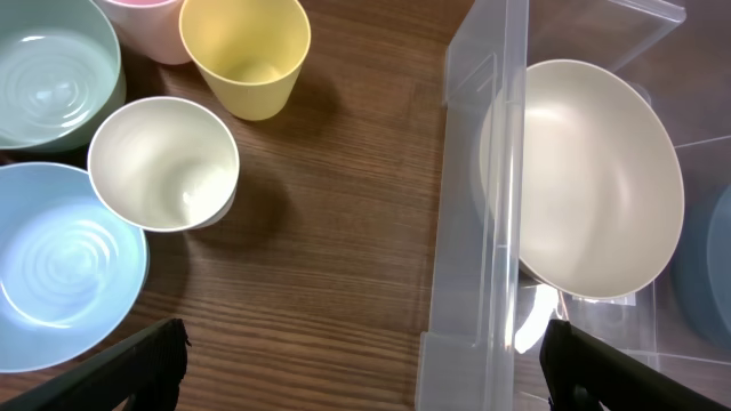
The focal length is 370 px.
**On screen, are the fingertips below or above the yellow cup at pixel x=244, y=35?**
below

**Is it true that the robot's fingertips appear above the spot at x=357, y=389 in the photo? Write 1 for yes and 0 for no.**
1

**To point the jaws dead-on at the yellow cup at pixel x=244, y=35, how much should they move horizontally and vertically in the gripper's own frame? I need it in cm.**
left by 9.1 cm and up by 6.5 cm

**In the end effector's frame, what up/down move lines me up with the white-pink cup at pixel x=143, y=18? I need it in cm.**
up by 7.7 cm

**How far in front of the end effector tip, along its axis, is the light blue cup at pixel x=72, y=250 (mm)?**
144 mm

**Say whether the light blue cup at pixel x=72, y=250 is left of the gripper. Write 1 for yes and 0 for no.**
1

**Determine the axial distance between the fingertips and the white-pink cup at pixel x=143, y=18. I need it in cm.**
18.2 cm

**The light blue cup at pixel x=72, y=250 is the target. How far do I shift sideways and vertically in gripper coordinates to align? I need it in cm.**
left by 20.3 cm and down by 6.7 cm

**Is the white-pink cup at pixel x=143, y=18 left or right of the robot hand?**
left

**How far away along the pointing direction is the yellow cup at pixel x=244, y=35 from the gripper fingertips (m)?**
0.235 m

